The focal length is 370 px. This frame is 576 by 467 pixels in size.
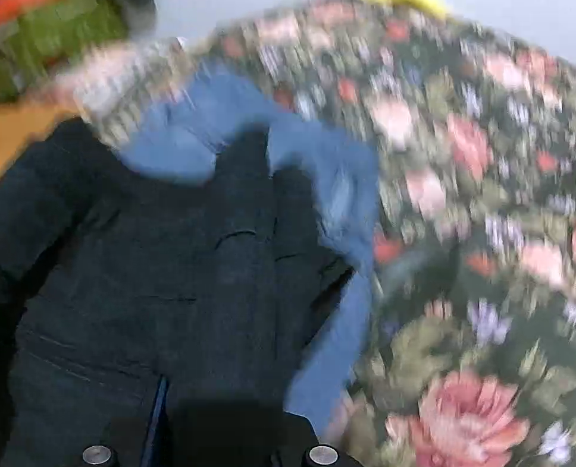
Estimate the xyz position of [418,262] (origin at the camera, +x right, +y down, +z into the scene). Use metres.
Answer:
(0.089, 0.016, 0.237)

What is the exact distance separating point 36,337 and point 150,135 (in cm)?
16.3

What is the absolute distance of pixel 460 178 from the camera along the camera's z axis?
0.930ft

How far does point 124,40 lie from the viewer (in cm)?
120.1

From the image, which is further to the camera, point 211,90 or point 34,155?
point 211,90

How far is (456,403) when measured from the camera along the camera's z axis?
0.122m

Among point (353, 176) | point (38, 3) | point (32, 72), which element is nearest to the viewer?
point (353, 176)

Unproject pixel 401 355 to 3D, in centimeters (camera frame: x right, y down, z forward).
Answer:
(5.7, 5.6, 16.5)

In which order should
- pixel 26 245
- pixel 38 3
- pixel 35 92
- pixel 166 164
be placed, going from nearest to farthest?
pixel 26 245, pixel 166 164, pixel 35 92, pixel 38 3

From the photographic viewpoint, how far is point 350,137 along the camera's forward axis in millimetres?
278

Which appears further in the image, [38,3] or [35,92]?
[38,3]

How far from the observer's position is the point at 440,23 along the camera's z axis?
0.389 meters

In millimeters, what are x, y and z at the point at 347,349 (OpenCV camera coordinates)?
(34, 61, 192)

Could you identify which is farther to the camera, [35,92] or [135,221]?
[35,92]

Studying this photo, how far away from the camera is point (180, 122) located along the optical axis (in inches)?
9.85

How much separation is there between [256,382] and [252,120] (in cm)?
20.8

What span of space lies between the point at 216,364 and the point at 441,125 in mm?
289

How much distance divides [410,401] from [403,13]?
1.488ft

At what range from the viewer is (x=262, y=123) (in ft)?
0.875

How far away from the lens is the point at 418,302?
0.641 feet

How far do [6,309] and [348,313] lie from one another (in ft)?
0.619

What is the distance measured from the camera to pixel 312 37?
35.4 centimetres

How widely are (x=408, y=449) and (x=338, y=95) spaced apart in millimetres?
284
